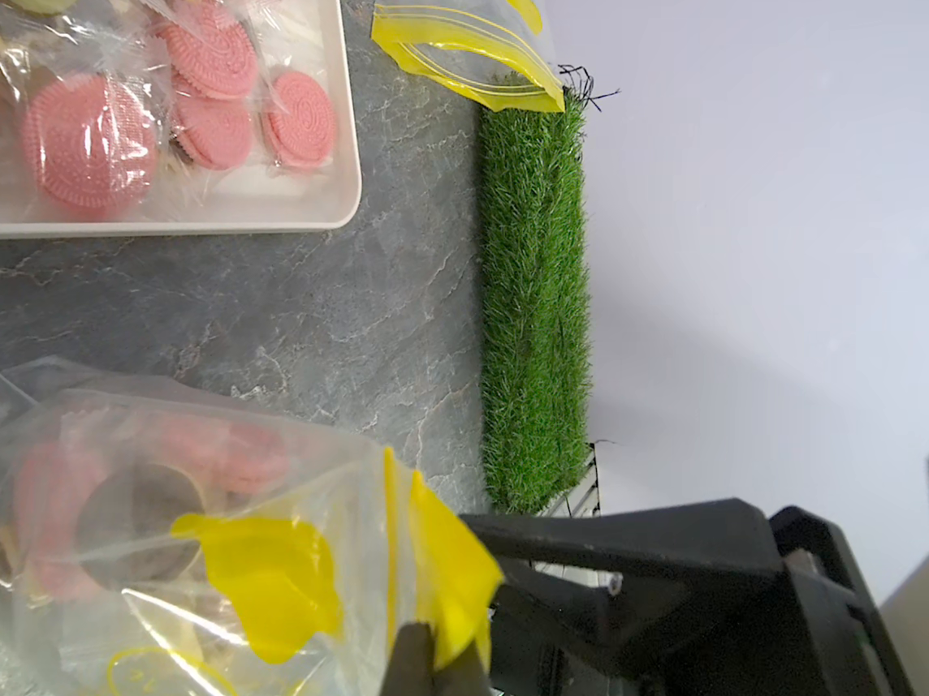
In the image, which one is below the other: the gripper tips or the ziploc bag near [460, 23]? the gripper tips
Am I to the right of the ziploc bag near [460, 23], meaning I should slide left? no
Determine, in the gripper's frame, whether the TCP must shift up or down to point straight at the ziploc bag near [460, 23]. up
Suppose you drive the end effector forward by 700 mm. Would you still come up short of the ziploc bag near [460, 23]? no
